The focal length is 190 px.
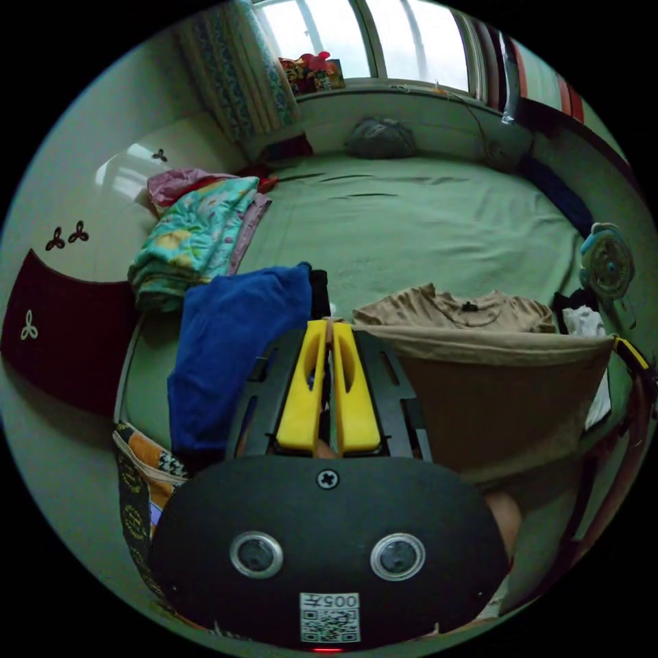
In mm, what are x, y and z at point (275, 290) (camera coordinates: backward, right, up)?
(-402, -126, 95)

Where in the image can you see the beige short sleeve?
[501, 391]

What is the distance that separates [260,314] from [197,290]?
196mm

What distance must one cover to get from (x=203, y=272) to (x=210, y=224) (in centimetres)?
21.8

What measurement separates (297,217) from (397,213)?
0.45 meters

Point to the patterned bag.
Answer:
[140,473]

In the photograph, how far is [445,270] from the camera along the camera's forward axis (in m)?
0.53

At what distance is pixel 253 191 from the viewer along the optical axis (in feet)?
2.55

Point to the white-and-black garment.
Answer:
(582, 322)

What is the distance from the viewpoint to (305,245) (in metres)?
0.68

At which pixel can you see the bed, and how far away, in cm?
[425, 219], 64.9 cm

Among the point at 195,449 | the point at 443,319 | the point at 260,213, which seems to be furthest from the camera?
the point at 260,213

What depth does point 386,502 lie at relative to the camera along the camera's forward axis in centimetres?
4.2

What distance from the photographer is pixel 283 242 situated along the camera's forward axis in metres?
0.72

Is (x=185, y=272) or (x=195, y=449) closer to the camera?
(x=195, y=449)

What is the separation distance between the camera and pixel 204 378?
1.073 ft

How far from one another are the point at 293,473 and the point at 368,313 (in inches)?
18.01

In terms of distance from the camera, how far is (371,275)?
22.10 inches

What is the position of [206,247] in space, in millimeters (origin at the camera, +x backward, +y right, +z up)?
(-550, -445, 306)

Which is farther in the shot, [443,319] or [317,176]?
[317,176]

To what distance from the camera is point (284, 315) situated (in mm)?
388
